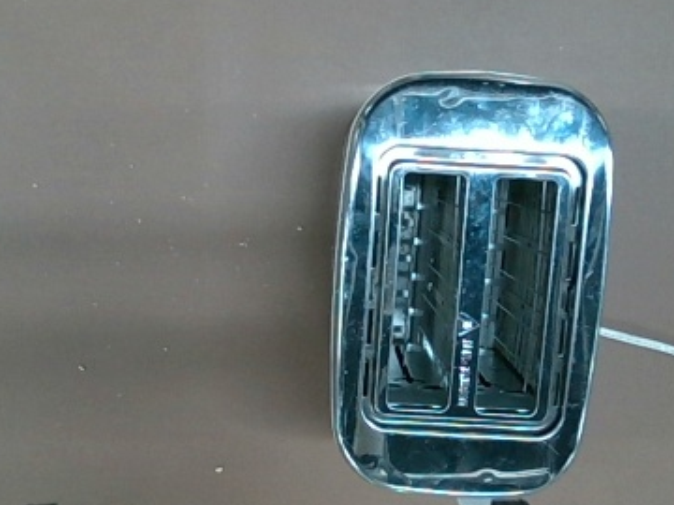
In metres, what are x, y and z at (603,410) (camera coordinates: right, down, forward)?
(0.225, 0.134, 0.613)

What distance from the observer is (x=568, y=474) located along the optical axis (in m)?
0.621

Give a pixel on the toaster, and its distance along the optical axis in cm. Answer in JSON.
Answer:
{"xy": [474, 294], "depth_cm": 42.0}

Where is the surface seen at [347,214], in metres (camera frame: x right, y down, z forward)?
(0.006, -0.022, 0.411)

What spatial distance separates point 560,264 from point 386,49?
23.9cm

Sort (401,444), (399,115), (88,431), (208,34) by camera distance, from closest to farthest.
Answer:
(399,115) → (401,444) → (208,34) → (88,431)

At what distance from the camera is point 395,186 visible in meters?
0.410

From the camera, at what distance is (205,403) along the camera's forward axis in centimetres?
60.5

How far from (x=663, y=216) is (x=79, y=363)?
1.623 feet

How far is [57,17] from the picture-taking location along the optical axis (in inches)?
22.04

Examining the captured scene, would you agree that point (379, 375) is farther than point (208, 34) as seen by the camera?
No

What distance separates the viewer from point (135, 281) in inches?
23.18

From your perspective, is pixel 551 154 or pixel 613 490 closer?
pixel 551 154

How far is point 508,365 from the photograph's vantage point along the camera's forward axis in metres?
0.490

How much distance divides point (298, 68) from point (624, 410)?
15.44 inches

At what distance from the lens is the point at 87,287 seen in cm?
58.9

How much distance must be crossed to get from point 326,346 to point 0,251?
27.7 cm

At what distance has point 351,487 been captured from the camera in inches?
24.33
